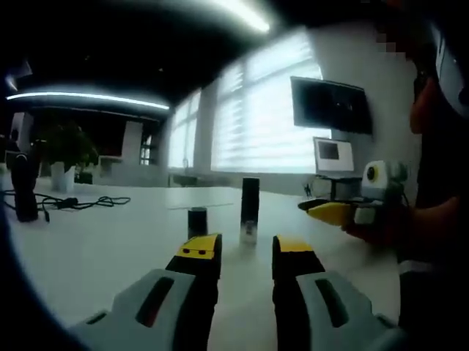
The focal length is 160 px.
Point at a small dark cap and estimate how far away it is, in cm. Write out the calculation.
Location: (197, 222)
Edge pixels: (187, 223), (207, 223)
Span in the image = 207 - 187 = 20 px
Actual span ~ 2.5 cm
Depth = focal length * actual span / span in the image = 160 * 2.5 / 20 = 20.0 cm
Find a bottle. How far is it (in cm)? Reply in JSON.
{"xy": [249, 208], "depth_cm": 26.8}
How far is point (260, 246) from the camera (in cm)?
26.5
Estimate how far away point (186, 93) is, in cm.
324.5
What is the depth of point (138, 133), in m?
3.901
